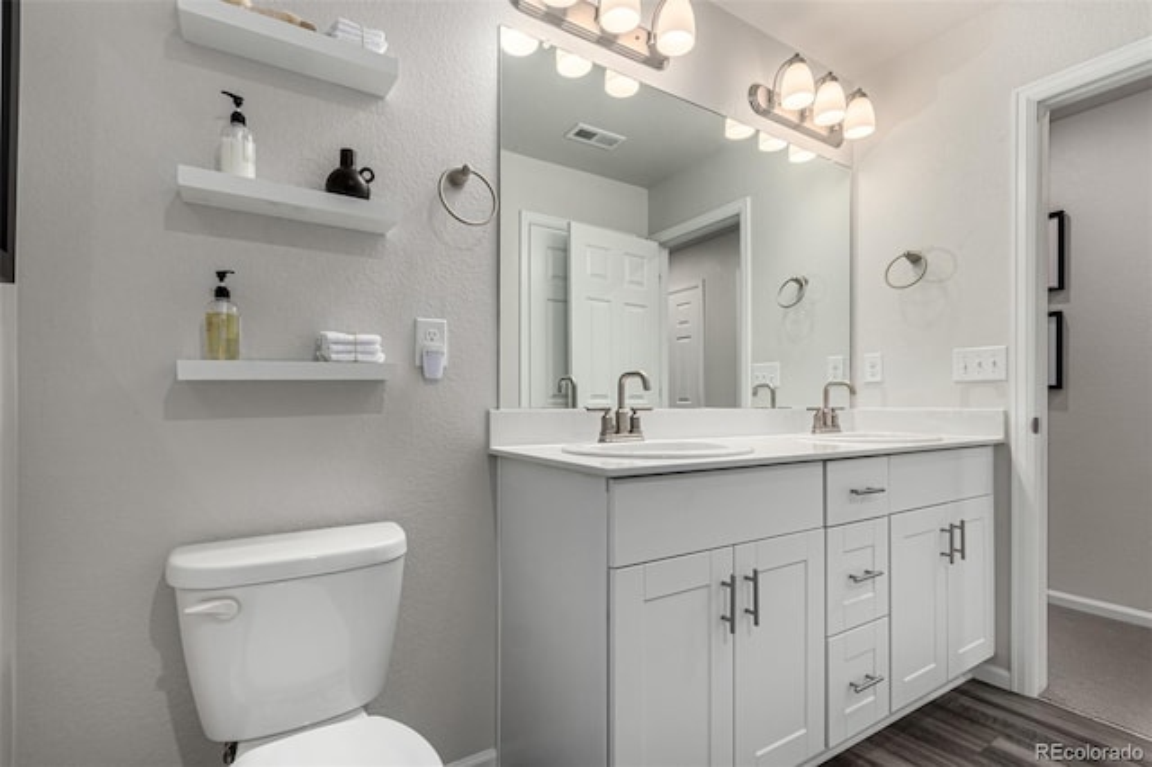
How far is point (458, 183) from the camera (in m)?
1.505
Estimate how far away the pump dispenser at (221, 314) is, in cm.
118.5
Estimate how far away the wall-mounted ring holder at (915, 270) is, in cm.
231.6
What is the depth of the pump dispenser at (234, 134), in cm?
119.5
